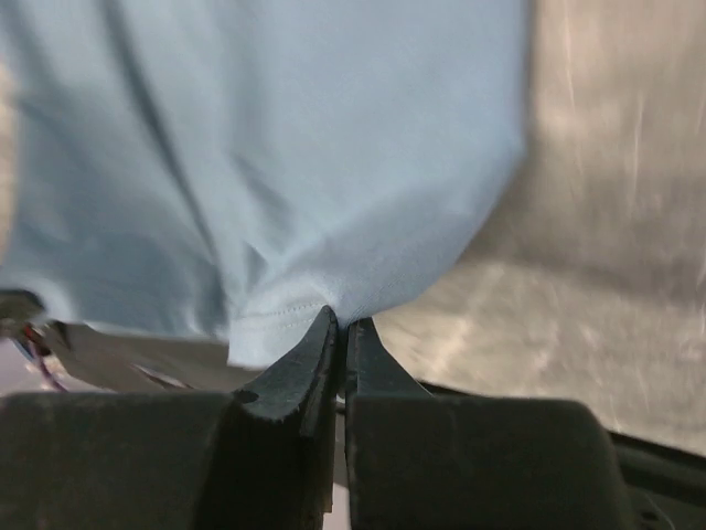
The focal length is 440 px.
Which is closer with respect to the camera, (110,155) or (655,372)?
(655,372)

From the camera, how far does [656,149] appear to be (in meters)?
0.129

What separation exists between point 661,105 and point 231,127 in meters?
0.159

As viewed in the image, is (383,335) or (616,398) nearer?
(616,398)

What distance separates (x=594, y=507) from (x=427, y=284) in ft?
0.511

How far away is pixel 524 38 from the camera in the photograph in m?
0.129

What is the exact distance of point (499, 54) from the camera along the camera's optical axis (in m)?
0.131

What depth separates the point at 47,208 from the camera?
0.239 m

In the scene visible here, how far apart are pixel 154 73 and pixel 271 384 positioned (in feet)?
0.581

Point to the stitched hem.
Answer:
[278,320]

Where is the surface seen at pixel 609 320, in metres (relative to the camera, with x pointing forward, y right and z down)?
(0.162, 0.093, 0.022)

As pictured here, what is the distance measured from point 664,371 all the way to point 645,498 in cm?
6.3

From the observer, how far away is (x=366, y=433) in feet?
0.105

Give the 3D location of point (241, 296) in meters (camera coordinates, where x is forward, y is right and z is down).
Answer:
(0.243, -0.068, 0.019)

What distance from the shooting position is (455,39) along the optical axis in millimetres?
134

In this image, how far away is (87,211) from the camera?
0.243m

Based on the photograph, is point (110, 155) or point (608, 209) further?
point (110, 155)

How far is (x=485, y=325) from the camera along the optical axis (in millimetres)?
189
